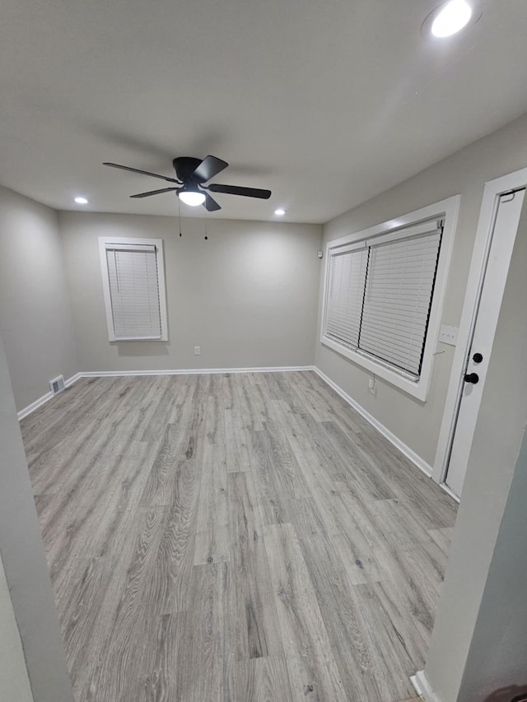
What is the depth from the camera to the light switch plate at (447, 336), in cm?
201.6
